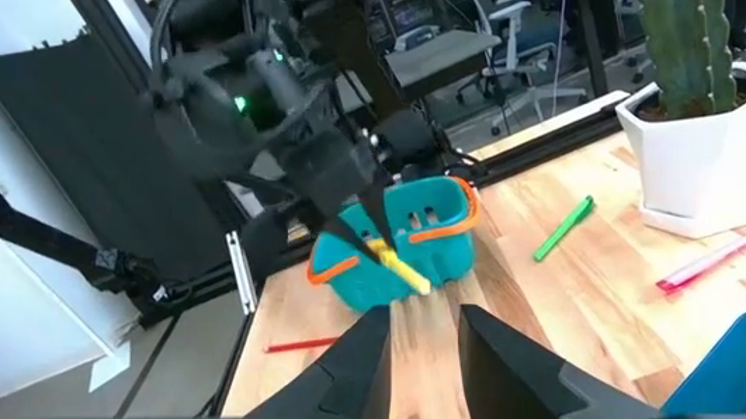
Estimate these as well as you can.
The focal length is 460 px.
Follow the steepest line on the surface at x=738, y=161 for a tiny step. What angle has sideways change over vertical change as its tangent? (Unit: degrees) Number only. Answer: 6
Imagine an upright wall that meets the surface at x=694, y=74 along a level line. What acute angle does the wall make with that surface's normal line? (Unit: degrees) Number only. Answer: 89
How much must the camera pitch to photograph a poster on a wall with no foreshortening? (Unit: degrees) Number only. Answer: 22
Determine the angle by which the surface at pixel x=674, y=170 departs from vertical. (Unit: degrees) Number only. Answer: 6
